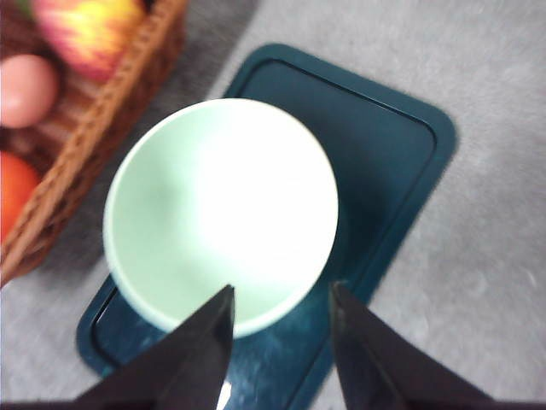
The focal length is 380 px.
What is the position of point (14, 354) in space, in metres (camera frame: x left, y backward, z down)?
(0.197, -0.285, 0.111)

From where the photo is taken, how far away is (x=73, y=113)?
0.311 metres

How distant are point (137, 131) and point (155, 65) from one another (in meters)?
0.054

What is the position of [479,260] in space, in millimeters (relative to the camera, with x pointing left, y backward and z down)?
(-121, -236, 35)

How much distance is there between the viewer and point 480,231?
9.41 inches

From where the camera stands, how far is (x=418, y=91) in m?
0.266

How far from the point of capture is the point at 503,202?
9.45 inches

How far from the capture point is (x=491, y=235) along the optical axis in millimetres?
237

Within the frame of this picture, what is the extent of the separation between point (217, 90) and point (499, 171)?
206mm

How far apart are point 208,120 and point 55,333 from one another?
0.640 feet

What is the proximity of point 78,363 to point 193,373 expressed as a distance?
0.790 ft

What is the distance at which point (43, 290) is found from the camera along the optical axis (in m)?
0.292

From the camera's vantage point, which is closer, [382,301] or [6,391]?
[382,301]

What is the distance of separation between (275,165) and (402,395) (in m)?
0.187

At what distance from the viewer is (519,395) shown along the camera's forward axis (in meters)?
0.216

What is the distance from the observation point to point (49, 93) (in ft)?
0.968

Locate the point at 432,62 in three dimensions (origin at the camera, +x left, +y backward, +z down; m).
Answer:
(-0.105, -0.268, -0.098)

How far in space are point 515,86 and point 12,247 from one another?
0.331 meters

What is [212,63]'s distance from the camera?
305 mm

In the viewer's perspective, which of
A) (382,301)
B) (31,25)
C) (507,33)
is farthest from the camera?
(31,25)

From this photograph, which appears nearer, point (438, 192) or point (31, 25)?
point (438, 192)

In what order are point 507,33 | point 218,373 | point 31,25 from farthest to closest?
point 31,25, point 507,33, point 218,373

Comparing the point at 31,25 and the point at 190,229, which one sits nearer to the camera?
the point at 190,229
